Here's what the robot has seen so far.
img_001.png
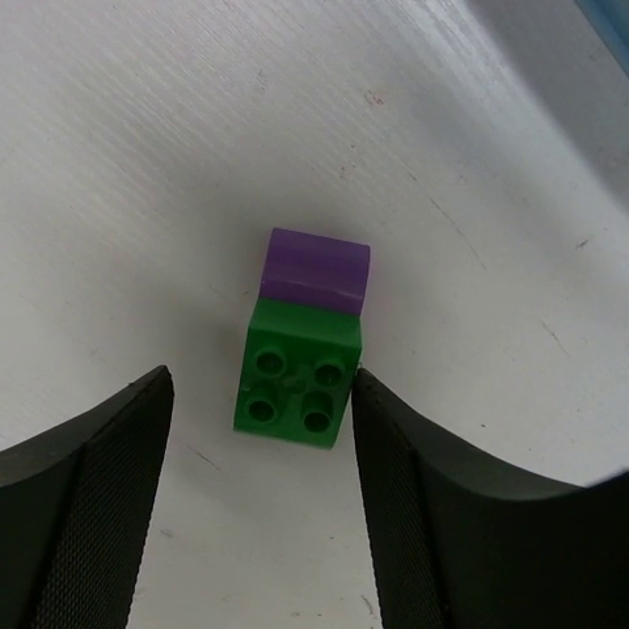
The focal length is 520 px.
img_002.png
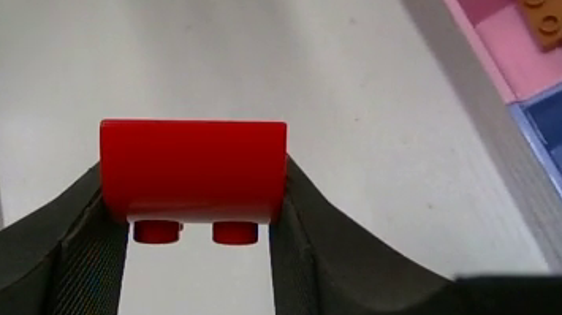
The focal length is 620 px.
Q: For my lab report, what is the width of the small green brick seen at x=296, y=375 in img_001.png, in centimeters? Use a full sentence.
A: The small green brick seen at x=296, y=375 in img_001.png measures 3.0 cm across.
